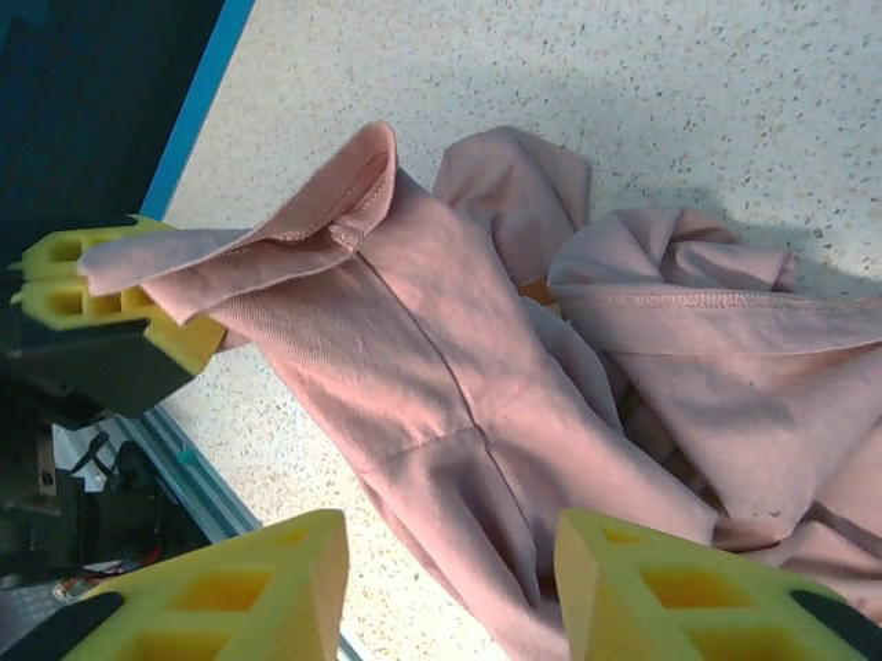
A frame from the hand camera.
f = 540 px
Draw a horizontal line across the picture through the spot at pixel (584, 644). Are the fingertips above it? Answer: Yes.
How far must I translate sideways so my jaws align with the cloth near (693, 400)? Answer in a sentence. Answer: Seen from the wrist camera, the cloth is offset from the fingertips by 10.3cm to the right.
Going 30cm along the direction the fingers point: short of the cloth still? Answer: No.
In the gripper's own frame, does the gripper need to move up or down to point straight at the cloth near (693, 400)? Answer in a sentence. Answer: For pointing at the cloth near (693, 400), the required vertical shift in the gripper's own frame is down.
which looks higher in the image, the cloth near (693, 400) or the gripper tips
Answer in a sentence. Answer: In the image, the cloth near (693, 400) appears higher than the gripper tips.
